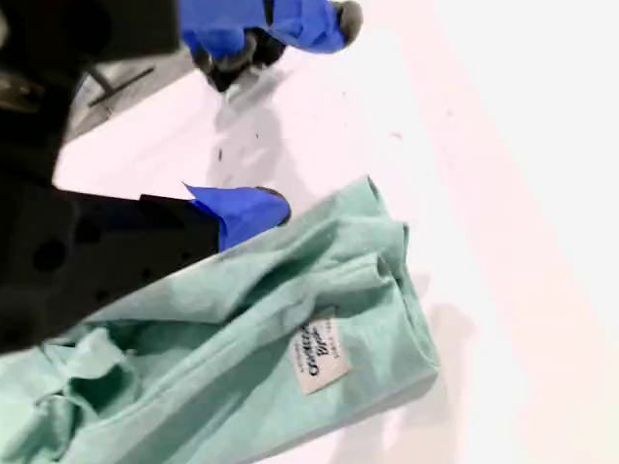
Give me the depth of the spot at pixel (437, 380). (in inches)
It's 3.9 in away.
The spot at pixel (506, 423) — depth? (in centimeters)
Around 8.8 cm.
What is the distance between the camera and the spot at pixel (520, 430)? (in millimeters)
Somewhere near 86 mm.
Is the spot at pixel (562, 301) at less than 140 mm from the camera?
Yep.
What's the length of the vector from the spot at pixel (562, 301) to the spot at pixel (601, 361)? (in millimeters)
My estimate is 15 mm.
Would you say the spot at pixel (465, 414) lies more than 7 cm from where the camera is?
Yep.
